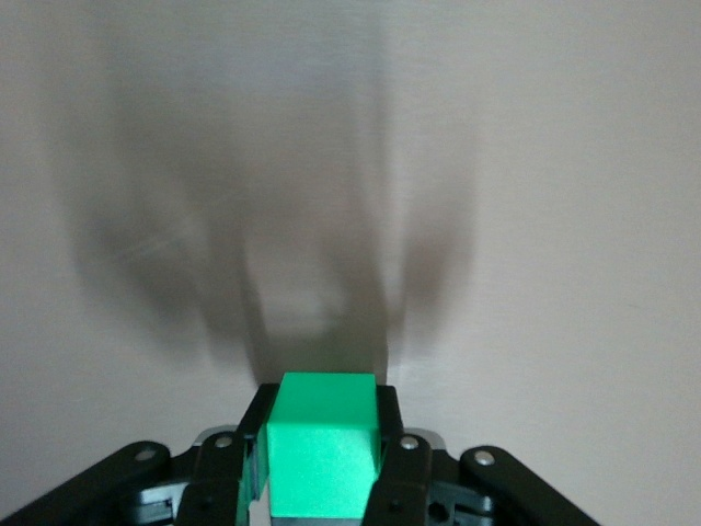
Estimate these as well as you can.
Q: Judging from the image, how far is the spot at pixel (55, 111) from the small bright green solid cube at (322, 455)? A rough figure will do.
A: The actual distance between the spot at pixel (55, 111) and the small bright green solid cube at (322, 455) is close to 139 mm.
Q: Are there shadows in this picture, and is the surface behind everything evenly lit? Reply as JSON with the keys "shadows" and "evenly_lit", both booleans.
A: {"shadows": true, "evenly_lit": false}
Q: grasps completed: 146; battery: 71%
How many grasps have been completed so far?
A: 146 grasps
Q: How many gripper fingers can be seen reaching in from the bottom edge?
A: There are two gripper fingers.
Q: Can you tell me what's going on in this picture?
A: A black robotic gripper is holding a bright green block between its two fingers in front of a plain pale grey surface with soft shadows on it.
